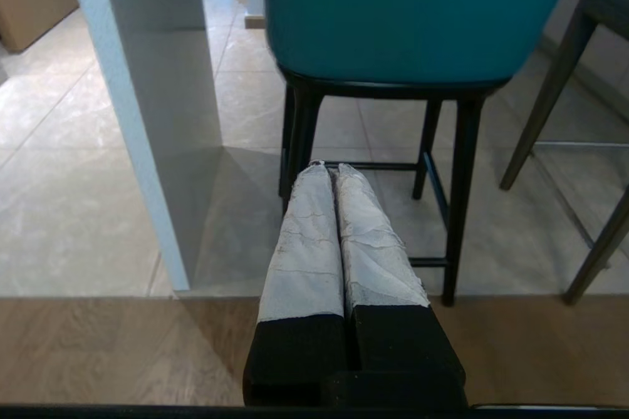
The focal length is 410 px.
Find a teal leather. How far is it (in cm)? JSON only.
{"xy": [370, 25], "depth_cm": 53.1}
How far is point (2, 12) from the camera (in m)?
1.994
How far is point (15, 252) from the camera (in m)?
1.094
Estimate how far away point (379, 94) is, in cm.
61.4
